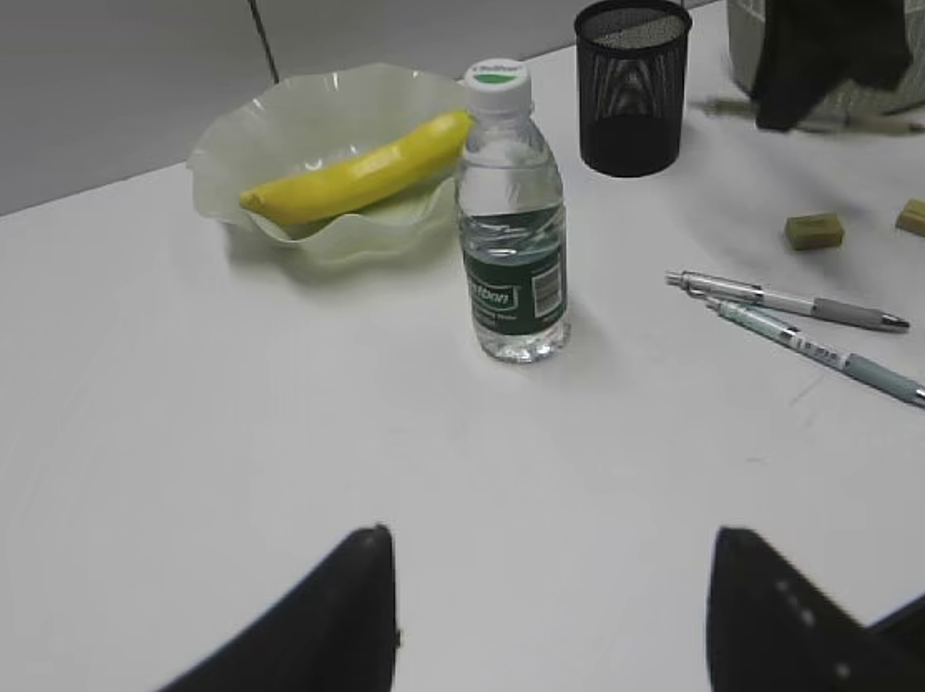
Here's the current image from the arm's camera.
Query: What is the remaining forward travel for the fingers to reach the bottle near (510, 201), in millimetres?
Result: 319
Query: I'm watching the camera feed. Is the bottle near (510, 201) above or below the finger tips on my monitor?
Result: above
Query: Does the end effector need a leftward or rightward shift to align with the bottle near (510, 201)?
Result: left
